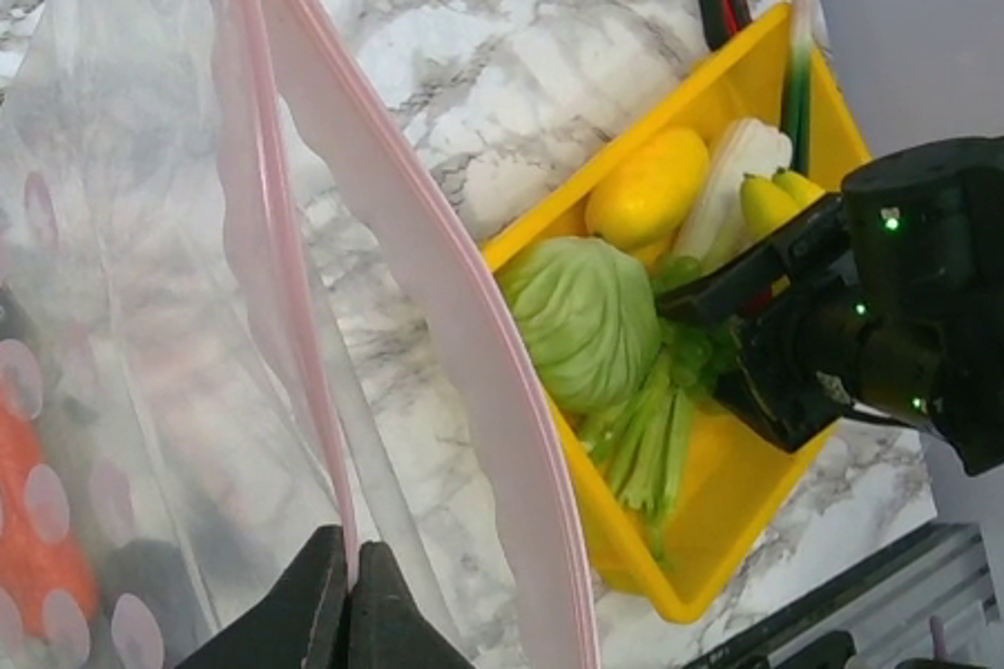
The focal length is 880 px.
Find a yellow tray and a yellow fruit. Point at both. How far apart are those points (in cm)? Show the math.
Yellow tray: pixel (739, 480), depth ≈ 58.0 cm
Yellow fruit: pixel (643, 197), depth ≈ 51.2 cm
Gap in the image plane ≈ 18.9 cm
Depth gap = 58.0 - 51.2 = 6.8 cm
Total distance = sqrt(gap in the image plane^2 + depth gap^2) = sqrt(18.9^2 + 6.8^2) = 20.1 cm
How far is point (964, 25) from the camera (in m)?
0.669
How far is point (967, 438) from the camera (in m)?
0.375
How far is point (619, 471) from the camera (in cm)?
55.0
